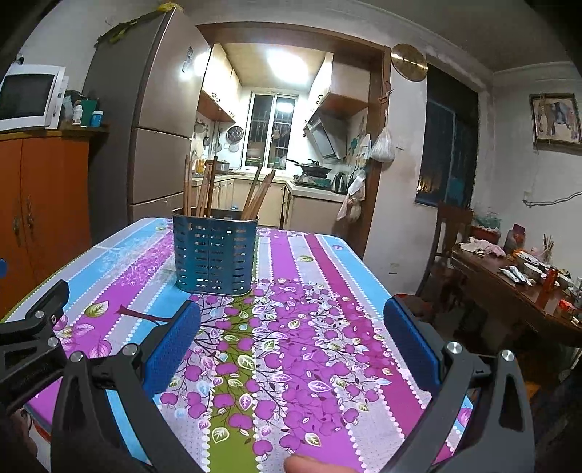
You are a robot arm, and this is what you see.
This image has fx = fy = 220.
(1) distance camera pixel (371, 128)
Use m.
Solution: 1.524
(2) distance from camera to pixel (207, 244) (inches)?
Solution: 13.7
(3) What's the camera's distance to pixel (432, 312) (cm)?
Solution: 144.5
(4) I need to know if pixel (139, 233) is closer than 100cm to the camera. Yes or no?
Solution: Yes.
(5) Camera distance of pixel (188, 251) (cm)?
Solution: 34.8
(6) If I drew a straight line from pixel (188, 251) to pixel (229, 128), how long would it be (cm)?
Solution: 353.1
